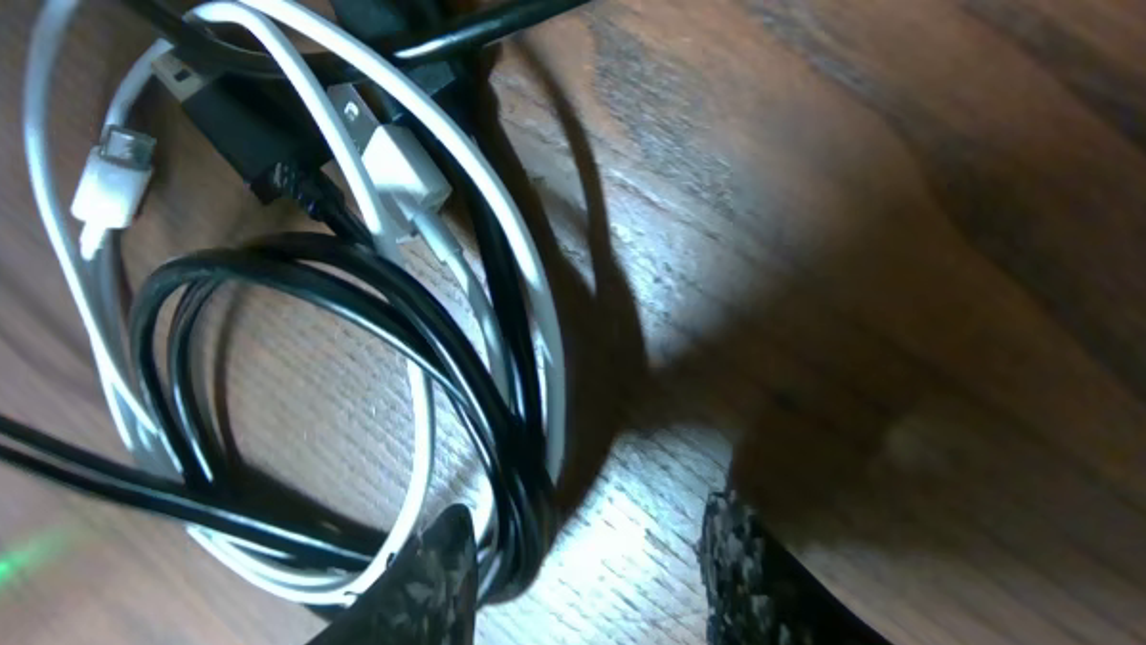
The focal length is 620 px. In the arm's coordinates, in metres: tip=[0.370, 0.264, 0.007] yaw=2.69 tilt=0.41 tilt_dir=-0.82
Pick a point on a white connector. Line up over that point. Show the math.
White connector: at (117, 171)
Spot straight below the gripper: (608, 516)
Error right in the image ~ -0.102 m
Error up in the image ~ 0.057 m
Image right, in the arm's axes = (cos(yaw), sin(yaw)) = (cos(2.69), sin(2.69)) = (-0.900, 0.436)
Image up, in the arm's axes = (-sin(yaw), cos(yaw)) = (-0.436, -0.900)
Move = error right * image right + error up * image up = -0.102 * (-0.900, 0.436) + 0.057 * (-0.436, -0.900) = (0.067, -0.096) m
New position = tip + move = (0.370, 0.264) + (0.067, -0.096) = (0.437, 0.168) m
Distance to move = sqrt(0.067**2 + (-0.096)**2) = 0.117 m
Lined up before the move (within 0.02 m)? 0.117 >= 0.02, so no
